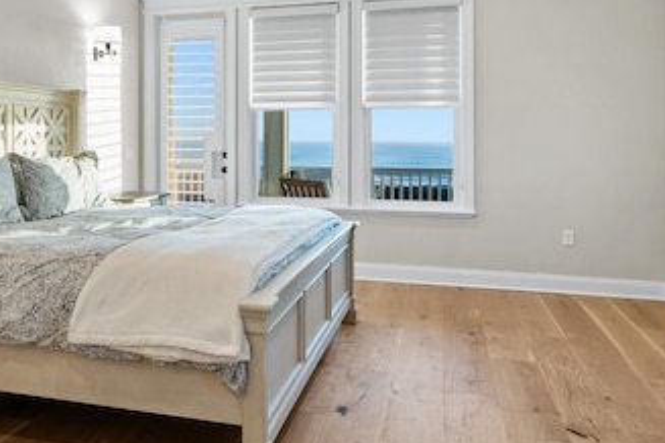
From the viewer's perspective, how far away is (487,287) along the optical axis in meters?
5.13

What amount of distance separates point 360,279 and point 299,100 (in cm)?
162

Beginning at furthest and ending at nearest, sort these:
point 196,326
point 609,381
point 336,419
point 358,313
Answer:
point 358,313, point 609,381, point 336,419, point 196,326

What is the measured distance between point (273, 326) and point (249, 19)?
375 centimetres

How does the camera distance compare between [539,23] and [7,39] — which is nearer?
[7,39]

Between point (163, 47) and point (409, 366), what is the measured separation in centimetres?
372

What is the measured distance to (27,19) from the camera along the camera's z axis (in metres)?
3.82

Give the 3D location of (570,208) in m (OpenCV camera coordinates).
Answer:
(1.80, -0.13, 4.97)

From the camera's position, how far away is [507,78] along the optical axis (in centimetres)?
492

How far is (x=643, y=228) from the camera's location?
4888 millimetres

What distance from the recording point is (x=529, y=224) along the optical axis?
504 cm

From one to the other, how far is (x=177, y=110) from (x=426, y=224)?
2.45m

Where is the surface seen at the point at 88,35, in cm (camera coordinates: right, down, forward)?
(-194, -147, 452)

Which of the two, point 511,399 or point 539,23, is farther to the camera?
point 539,23

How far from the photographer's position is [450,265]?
17.0ft

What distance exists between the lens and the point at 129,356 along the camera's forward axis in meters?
2.15

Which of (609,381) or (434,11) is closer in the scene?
(609,381)

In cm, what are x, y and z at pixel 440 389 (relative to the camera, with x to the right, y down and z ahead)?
(49, 78, 308)

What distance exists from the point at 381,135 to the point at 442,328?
1.87 m

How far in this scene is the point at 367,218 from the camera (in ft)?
17.3

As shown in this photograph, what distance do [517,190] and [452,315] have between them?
4.28 ft

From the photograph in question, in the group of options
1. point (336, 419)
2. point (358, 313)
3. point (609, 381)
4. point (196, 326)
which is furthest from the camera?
point (358, 313)

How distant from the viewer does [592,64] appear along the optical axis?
15.7 ft
